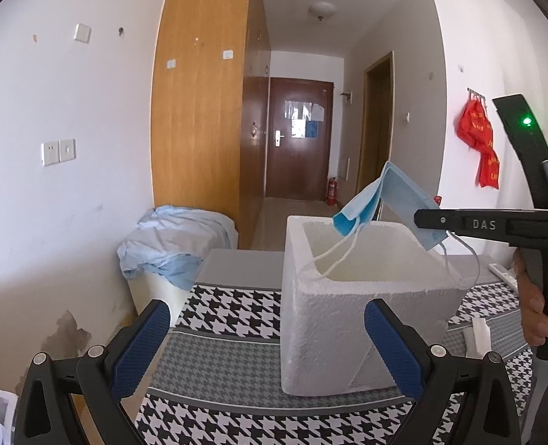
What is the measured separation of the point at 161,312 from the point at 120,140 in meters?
1.25

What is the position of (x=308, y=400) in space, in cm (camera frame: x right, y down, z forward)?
(4.2, 20.6, 21.5)

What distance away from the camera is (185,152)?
1.32 m

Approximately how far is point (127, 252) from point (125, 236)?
168mm

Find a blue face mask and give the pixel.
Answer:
(391, 203)

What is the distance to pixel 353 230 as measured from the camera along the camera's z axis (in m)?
0.18

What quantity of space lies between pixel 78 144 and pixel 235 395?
1042mm

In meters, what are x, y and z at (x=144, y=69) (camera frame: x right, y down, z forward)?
(-0.761, -0.929, 1.030)

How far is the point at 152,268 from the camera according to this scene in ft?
3.28

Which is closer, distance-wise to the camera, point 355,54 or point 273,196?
point 355,54

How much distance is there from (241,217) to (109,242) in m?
0.84

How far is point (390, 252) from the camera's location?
31.4 cm

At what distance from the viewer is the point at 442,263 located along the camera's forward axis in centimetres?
20.6

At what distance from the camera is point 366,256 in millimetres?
322

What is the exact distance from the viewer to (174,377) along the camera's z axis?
22.8cm

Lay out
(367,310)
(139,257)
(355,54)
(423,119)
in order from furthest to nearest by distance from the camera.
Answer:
(355,54)
(423,119)
(139,257)
(367,310)

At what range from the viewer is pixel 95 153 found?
80.6cm

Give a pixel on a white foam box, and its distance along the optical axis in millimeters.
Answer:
(341, 329), 173 millimeters

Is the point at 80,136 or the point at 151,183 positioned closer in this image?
the point at 80,136
